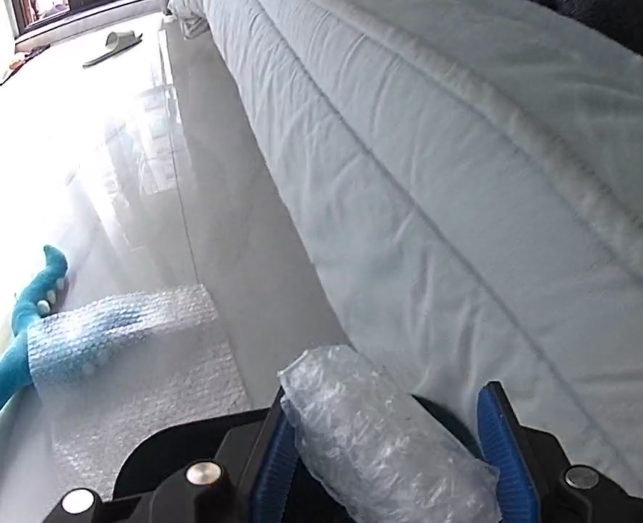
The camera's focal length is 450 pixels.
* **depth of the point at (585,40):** 22.6cm.
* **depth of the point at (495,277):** 18.7cm.
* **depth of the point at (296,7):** 38.4cm.
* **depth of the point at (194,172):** 85.3cm.
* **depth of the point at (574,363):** 14.8cm.
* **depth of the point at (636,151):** 15.1cm.
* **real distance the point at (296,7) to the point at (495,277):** 33.9cm.
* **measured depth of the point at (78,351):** 54.6cm.
